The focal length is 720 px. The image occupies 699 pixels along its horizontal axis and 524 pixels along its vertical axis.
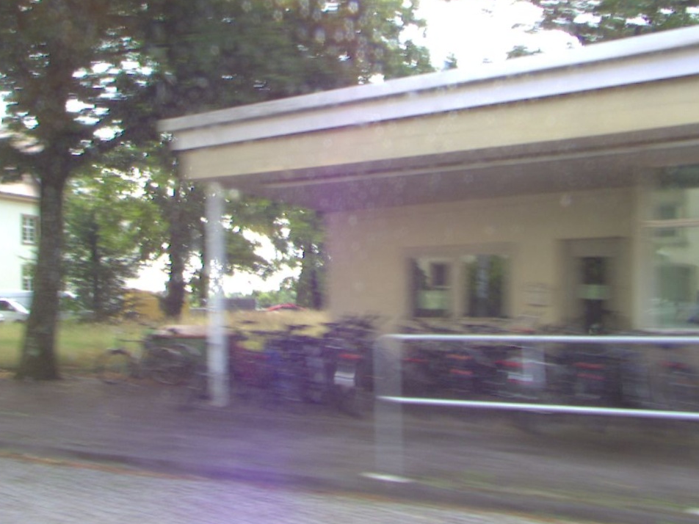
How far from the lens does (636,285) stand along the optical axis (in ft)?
36.4

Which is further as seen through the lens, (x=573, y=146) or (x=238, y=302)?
(x=238, y=302)

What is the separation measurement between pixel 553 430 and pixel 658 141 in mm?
3105

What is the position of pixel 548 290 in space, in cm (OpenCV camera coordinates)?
(311, 45, 1158)

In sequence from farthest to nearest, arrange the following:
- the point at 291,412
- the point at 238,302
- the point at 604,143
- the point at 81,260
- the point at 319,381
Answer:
the point at 238,302 > the point at 81,260 > the point at 319,381 > the point at 291,412 > the point at 604,143

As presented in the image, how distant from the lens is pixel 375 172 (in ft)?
30.4

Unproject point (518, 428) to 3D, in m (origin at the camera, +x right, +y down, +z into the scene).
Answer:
(1.82, 1.74, 7.87)

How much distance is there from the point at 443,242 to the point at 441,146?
429 cm

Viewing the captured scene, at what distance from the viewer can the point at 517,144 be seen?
8.05 meters

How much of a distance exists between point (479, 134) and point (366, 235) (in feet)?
16.9

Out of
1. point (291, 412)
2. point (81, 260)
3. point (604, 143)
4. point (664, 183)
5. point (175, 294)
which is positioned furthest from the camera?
point (175, 294)

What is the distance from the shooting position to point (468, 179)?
10309mm

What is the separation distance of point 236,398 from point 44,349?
475cm

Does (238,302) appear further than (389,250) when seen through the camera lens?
Yes

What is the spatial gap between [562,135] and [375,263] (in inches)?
223

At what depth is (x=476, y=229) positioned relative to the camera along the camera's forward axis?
12.2 meters

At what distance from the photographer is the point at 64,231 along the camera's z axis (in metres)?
13.3

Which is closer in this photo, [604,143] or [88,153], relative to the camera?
[604,143]

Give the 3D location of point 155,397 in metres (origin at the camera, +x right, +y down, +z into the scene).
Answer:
(-2.88, 1.93, 10.41)

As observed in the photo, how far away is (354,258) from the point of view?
43.2 feet

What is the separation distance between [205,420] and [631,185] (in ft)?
23.3

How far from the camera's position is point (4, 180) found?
13563 mm

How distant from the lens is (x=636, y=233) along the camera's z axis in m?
11.1
